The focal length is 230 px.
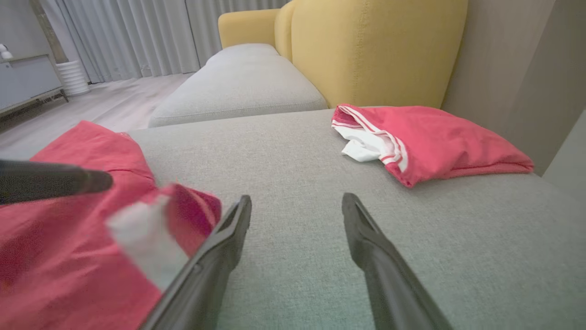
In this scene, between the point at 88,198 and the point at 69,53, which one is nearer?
the point at 88,198

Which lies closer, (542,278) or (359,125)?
(542,278)

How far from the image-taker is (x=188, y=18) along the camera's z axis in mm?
3135

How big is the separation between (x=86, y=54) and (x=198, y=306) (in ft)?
15.492

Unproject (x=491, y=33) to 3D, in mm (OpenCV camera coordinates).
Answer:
(470, -354, 506)

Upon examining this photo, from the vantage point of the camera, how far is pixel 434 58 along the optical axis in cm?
58.8

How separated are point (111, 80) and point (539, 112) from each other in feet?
15.365

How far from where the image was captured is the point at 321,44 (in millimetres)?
800

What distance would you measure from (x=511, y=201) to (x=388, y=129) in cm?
15.8

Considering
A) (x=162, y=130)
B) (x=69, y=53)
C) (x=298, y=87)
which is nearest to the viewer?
(x=162, y=130)

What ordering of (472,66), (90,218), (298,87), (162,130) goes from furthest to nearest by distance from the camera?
(298,87)
(472,66)
(162,130)
(90,218)

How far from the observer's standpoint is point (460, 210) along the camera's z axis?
22.7cm

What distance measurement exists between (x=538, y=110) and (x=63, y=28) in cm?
466.7

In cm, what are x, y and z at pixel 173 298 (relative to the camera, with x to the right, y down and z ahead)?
(-3.3, 3.1, 6.1)

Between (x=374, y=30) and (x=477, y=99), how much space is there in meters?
0.325

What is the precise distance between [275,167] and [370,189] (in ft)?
0.386

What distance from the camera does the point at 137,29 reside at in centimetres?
310.6

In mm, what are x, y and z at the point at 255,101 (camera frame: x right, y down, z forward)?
(-114, -251, 690)

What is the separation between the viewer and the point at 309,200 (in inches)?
9.47

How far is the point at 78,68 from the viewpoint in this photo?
271.7 cm

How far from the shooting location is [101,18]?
9.657 feet

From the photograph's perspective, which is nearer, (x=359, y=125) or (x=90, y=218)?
(x=90, y=218)

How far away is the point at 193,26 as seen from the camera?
10.513 feet
